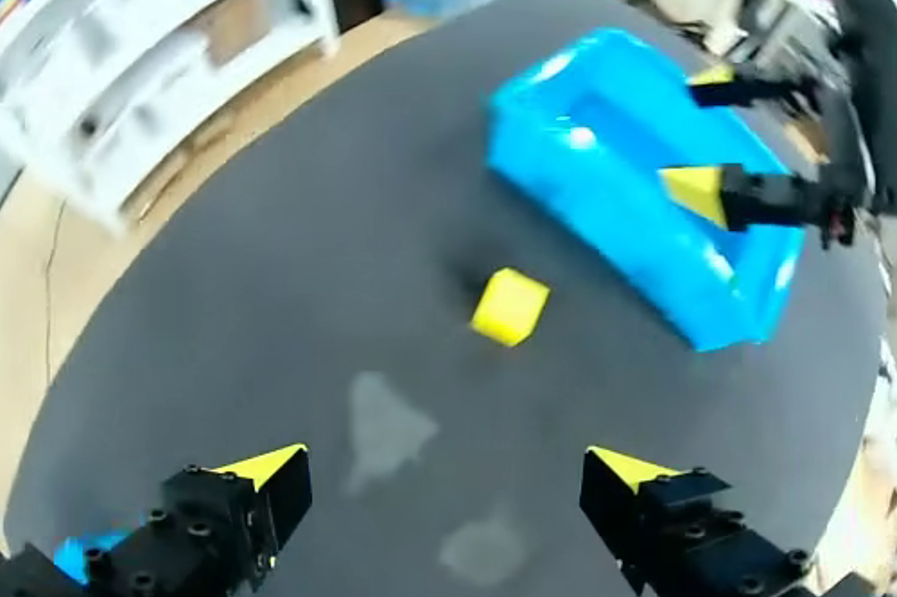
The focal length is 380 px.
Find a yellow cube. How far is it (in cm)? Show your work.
Pixel: (512, 309)
Edge pixels: (482, 295), (538, 320)
Apparent span = sqrt((538 - 482)^2 + (320 - 295)^2) = 61 px
True span ≈ 3.5 cm
Depth = focal length * true span / apparent span = 380 * 3.5 / 61 = 21.8 cm
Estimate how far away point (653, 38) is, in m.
0.342
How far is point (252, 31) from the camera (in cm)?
97.8
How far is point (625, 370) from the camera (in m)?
0.236
